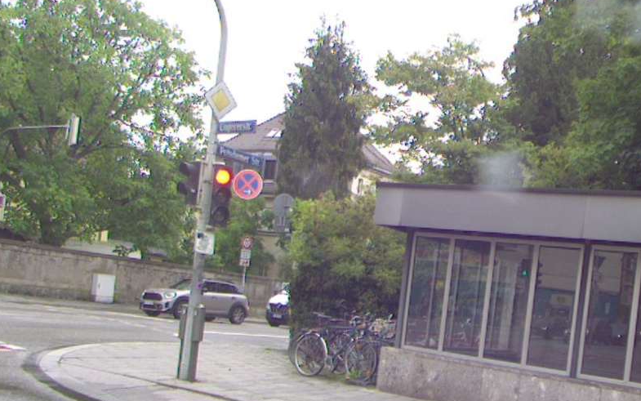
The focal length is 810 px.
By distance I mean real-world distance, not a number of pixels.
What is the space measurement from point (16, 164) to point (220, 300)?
8.97 m

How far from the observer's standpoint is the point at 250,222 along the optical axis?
52149 mm

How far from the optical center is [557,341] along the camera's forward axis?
47.8 ft

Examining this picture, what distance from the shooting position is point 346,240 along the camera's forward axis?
18193mm

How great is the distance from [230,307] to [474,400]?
828 inches

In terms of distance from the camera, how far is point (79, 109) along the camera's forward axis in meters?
32.5

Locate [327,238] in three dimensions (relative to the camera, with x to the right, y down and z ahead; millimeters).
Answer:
(199, 849, 19051)

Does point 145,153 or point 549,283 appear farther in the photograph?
point 145,153

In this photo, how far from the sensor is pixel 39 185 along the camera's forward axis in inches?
1267

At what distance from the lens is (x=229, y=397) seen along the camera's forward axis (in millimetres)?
10548

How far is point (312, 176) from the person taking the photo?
49152mm

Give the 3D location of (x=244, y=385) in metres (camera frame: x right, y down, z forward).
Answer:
(-1.09, 2.59, 11.84)

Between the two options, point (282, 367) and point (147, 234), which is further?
point (147, 234)

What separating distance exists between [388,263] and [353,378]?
5.04 m

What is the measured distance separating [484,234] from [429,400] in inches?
98.1

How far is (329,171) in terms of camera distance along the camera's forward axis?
49048mm

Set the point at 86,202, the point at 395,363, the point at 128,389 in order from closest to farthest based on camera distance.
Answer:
the point at 128,389, the point at 395,363, the point at 86,202

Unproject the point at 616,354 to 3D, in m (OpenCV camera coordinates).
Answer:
(5.33, 2.63, 13.75)

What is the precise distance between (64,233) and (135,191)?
10.2 feet

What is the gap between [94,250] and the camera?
1573 inches

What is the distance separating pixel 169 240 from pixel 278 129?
25.3m

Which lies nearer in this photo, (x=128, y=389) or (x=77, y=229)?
(x=128, y=389)

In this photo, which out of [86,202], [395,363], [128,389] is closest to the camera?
[128,389]
